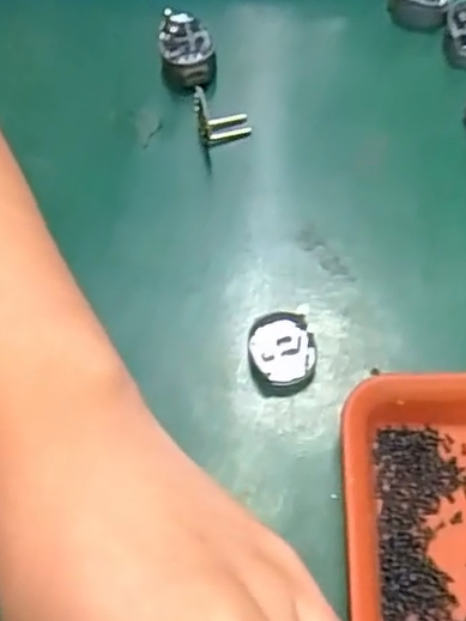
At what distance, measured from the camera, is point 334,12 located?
36.0 centimetres

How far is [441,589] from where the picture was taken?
23.5cm

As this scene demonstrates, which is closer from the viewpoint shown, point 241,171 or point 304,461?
point 304,461

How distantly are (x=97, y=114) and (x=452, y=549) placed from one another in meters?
0.30

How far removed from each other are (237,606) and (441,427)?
11.1 cm

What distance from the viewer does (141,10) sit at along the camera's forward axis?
38.6 centimetres

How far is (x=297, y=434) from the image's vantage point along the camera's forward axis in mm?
267

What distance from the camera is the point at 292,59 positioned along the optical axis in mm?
370

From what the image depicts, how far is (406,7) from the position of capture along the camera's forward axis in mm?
352

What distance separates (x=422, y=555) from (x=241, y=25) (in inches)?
10.56

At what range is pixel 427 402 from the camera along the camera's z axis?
10.04 inches

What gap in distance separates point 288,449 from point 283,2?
0.23 meters

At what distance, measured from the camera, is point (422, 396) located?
25.4cm

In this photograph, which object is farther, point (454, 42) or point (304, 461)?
point (454, 42)

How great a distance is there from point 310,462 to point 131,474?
0.08 metres

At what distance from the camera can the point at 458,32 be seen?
345 millimetres

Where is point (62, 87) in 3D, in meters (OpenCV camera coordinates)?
(-0.093, -0.120, 0.414)

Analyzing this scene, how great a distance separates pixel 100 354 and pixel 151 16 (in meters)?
0.21

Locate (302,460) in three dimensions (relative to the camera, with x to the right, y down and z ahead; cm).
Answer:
(2.6, 5.5, 26.3)

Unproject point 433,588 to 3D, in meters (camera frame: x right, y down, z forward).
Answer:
(0.067, 0.093, 0.235)
